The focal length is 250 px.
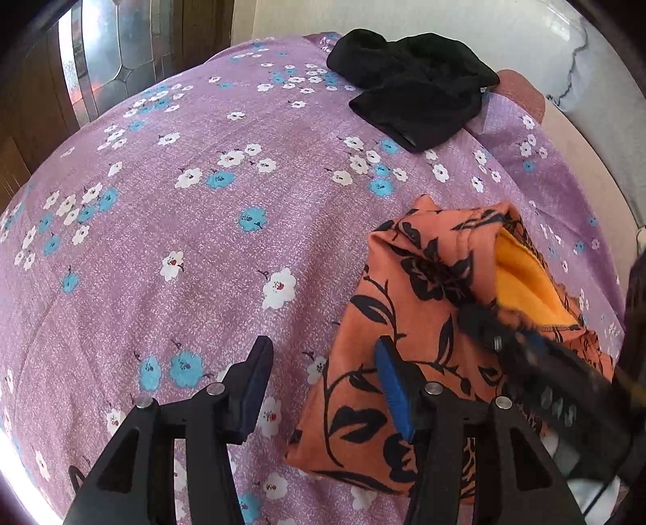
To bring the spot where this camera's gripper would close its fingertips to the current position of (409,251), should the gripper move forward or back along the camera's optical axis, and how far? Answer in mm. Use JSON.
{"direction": "forward", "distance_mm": 20}

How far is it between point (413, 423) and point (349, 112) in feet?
1.082

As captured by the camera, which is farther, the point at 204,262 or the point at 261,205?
the point at 261,205

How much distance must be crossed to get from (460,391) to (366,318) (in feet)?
0.249

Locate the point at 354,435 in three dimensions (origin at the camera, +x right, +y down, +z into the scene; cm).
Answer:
(1.5, 7.1, 9.6)

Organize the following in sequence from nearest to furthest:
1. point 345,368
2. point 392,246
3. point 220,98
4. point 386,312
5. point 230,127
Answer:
1. point 345,368
2. point 386,312
3. point 392,246
4. point 230,127
5. point 220,98

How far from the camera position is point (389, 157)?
0.244m

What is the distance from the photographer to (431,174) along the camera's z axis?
0.249 meters

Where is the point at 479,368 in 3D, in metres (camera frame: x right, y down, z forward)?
(0.101, 0.058, 0.129)

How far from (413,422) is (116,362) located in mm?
156

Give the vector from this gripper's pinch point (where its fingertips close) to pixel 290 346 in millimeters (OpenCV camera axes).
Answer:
(-18, 4, 5)

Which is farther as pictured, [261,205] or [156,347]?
[261,205]

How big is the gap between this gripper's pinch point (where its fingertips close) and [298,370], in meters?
0.022

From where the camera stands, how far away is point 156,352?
0.378 ft

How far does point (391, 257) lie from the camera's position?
14.9cm

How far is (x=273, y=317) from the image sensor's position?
0.139 meters

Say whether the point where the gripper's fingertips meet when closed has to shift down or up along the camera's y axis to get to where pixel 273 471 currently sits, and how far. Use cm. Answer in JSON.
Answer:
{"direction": "down", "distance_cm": 6.9}

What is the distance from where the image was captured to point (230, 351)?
0.127m

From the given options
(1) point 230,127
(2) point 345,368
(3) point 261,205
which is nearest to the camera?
(2) point 345,368

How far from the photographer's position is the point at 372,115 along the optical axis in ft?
0.854

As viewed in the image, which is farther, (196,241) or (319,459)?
(196,241)

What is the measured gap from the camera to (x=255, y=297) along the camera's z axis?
145 millimetres

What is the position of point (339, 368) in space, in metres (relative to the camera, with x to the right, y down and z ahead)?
(0.008, 0.043, 0.112)

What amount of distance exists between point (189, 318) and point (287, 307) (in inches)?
2.36

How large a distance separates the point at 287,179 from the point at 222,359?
0.487 ft

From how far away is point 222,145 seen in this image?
20.3 centimetres

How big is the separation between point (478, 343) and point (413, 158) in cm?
21.9
